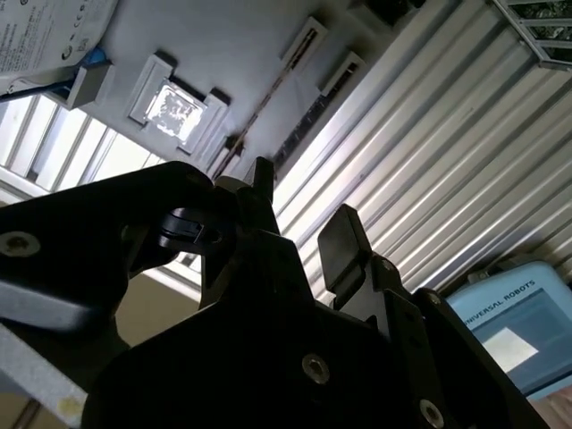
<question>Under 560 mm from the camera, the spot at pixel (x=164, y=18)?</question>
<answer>yes</answer>
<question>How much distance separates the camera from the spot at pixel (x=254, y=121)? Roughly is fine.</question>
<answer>Depth: 283 mm.</answer>
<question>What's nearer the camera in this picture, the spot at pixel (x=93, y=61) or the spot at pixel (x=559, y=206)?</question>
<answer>The closer one is the spot at pixel (x=93, y=61).</answer>
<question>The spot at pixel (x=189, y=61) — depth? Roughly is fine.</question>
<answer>Close to 260 mm.</answer>
